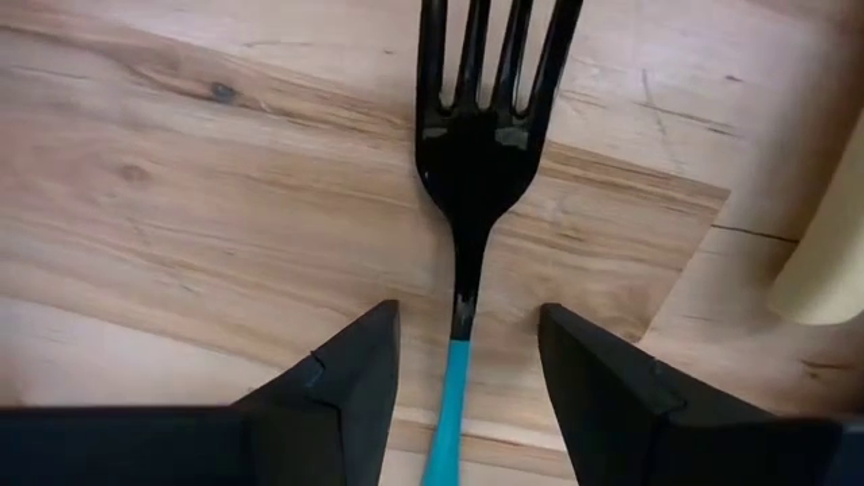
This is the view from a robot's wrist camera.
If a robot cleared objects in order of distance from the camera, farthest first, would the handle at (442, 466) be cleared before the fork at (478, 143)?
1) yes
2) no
1) yes

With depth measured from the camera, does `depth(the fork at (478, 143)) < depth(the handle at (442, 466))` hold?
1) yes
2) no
1) yes

